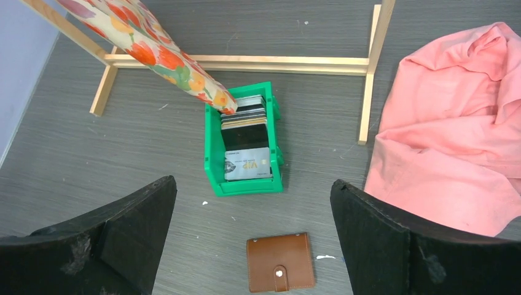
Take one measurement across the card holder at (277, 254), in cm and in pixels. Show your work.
Physical size: about 10.2 cm
Edges: (248, 267), (311, 260)
Size in the image = sqrt((311 - 248)^2 + (267 - 260)^2) = 63 px
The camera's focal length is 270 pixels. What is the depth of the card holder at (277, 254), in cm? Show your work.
Distance = focal length * physical size / size in the image = 270 * 10.2 / 63 = 43.7 cm
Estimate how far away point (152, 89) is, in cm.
61.3
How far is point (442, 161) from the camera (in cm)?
37.0
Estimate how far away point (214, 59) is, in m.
0.554
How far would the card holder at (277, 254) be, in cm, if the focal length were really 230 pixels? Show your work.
Distance = focal length * physical size / size in the image = 230 * 10.2 / 63 = 37.2 cm
